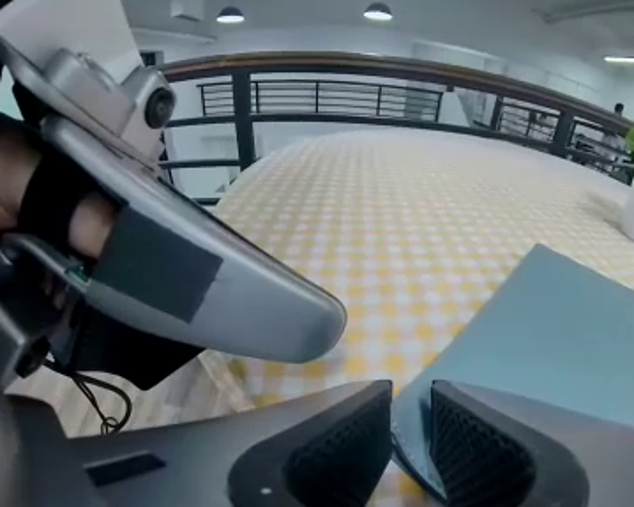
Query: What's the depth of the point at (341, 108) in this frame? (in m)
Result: 5.2 meters
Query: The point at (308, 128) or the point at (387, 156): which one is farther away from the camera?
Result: The point at (308, 128)
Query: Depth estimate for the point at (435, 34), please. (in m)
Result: 3.8 meters
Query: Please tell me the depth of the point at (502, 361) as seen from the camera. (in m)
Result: 0.1 meters
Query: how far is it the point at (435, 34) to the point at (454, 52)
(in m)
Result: 0.5 meters
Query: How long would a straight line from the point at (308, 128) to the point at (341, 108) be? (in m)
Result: 0.9 meters
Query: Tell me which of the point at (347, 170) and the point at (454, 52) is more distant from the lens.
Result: The point at (454, 52)
